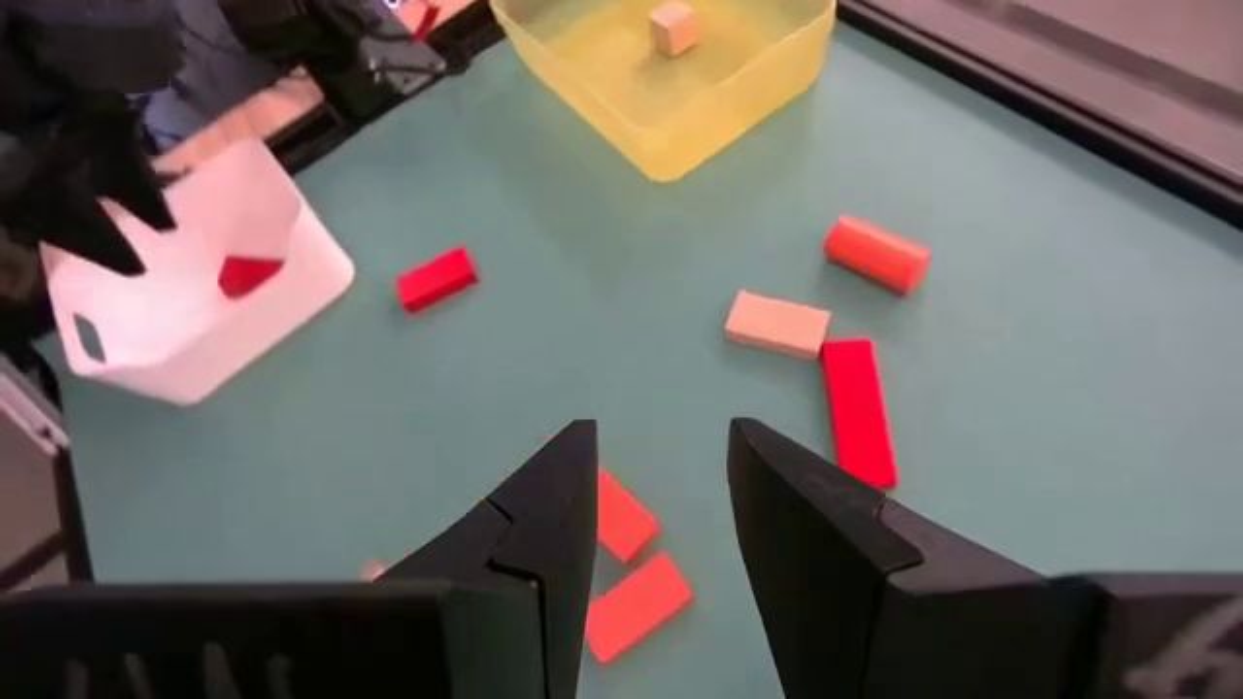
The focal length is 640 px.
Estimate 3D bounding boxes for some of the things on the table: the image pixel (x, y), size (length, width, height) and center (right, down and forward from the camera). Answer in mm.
1. orange cylinder block: [865, 247]; [63, 27, 26]; [165, -59, 412] mm

